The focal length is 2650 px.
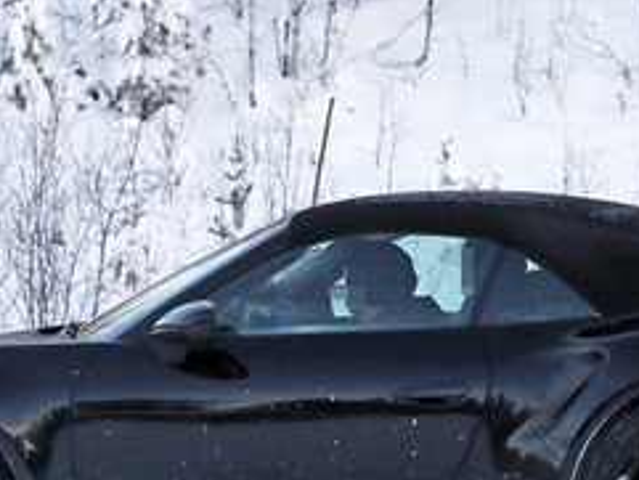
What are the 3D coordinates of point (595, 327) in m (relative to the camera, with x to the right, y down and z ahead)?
(0.80, 0.25, 7.67)

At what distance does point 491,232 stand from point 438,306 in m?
0.29

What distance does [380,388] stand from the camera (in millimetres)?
7665

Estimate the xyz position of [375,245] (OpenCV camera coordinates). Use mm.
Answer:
(167, 16, 7962)

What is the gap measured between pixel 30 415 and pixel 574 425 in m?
1.64

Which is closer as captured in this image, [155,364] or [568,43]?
[155,364]

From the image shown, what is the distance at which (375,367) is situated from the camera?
770cm

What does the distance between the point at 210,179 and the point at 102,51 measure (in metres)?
3.68

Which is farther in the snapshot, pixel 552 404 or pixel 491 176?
pixel 491 176

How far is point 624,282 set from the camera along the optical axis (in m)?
7.78

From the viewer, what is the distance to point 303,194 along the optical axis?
76.3 ft

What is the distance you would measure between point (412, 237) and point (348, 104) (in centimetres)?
1877

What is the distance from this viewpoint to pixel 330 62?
2756 centimetres

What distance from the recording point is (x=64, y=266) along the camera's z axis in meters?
18.6

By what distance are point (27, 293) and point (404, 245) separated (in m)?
8.78

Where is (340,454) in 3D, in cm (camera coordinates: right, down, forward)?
(6, 62, 768)

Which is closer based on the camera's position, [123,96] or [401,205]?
[401,205]

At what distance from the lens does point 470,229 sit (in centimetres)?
795

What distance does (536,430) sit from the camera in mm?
7535

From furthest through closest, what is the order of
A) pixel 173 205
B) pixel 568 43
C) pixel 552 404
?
pixel 568 43 → pixel 173 205 → pixel 552 404

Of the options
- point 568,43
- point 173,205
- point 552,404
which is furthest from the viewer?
point 568,43

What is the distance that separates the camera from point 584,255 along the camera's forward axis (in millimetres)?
7873

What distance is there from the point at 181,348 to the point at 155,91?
732 inches
